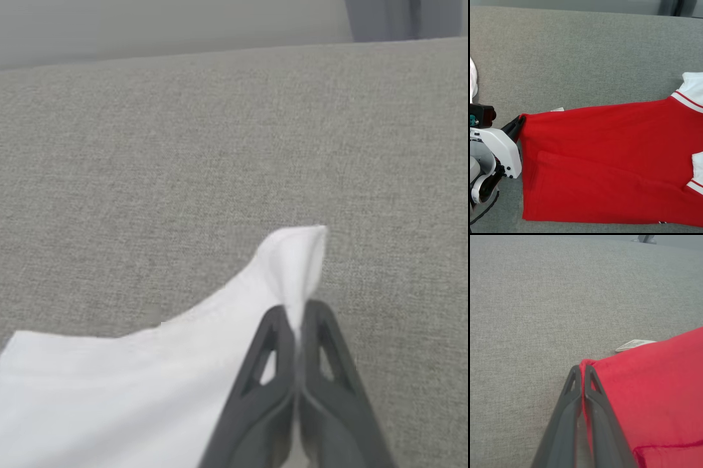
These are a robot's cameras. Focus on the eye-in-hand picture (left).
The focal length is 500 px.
The photo places the surface at <437, 346> at a depth of 5.8 in.
From the lens, the surface at <365, 56> is about 9.2 in away.
The distance between the lens and the surface at <198, 13> is 21.9 in.
The depth of the surface at <285, 149> is 8.4 in.
The surface at <141, 287> lies at roughly 7.9 in from the camera.
